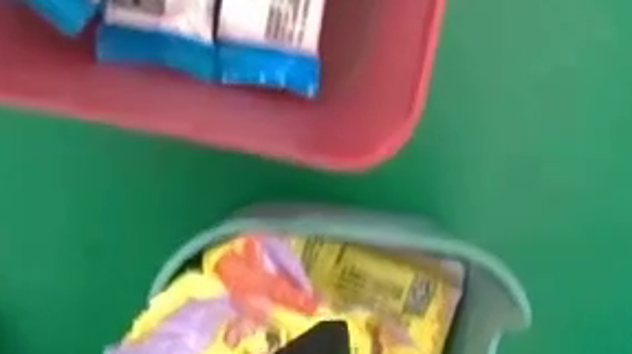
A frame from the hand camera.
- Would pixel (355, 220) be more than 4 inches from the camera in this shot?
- yes
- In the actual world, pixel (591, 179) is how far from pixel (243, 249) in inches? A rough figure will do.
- ~5 inches
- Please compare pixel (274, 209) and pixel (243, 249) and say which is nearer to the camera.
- pixel (243, 249)
